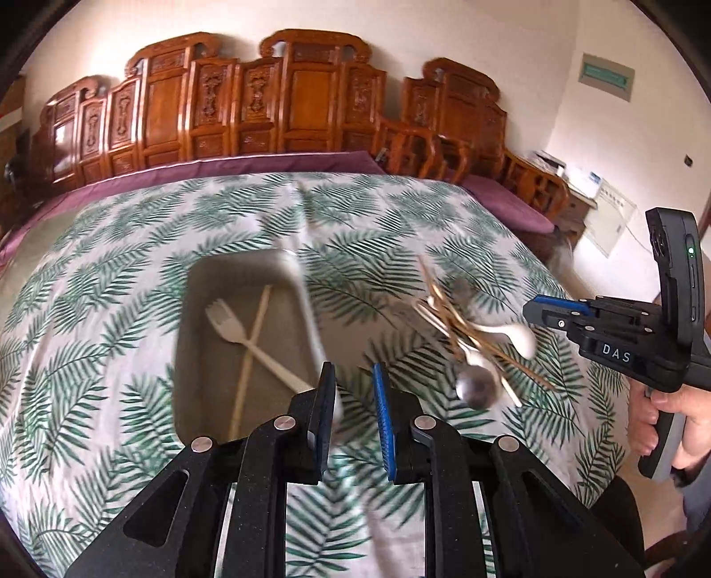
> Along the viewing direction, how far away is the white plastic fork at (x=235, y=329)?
Roughly 25.6 centimeters
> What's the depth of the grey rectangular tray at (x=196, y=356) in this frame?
Roughly 22.4 centimeters
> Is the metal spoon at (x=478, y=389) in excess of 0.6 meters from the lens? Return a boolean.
False
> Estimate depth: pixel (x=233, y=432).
Roughly 19.3 centimeters
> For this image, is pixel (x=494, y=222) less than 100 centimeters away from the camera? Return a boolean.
True
